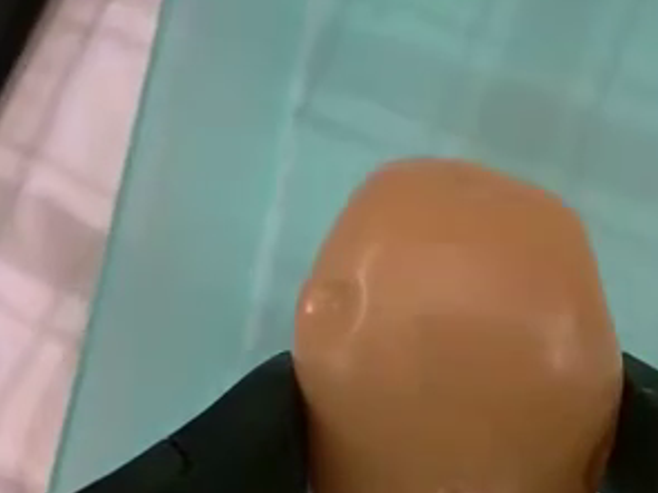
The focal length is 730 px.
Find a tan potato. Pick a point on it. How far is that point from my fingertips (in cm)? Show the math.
Where the fingertips would meet: at (457, 385), depth ≈ 11.0 cm
Tan potato: at (451, 375), depth ≈ 8.5 cm
Forward = object depth − fingertip depth = 8.5 − 11.0 = -2.5 cm
Right of the fingertips ≈ -0.3 cm
Down from the fingertips ≈ -0.5 cm
Total distance = √(forward² + right² + down²) = √((-2.5)² + (-0.3)² + (-0.5)²) = 2.6 cm
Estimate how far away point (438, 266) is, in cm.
8.7
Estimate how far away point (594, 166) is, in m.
0.183
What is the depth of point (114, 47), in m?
0.201
